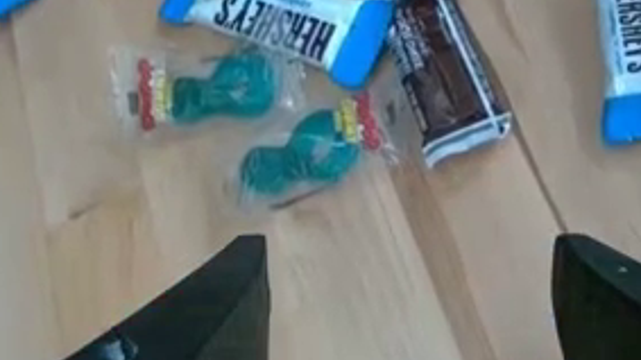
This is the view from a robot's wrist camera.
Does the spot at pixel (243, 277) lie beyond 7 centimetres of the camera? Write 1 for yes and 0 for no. 1
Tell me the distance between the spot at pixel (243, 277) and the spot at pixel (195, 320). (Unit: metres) 0.013 metres
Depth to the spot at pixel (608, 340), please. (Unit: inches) 3.5 inches
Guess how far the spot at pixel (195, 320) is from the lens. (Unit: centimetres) 7.7 centimetres
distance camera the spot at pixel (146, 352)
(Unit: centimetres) 7.0 centimetres
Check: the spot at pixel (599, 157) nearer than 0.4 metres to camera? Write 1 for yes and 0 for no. 1
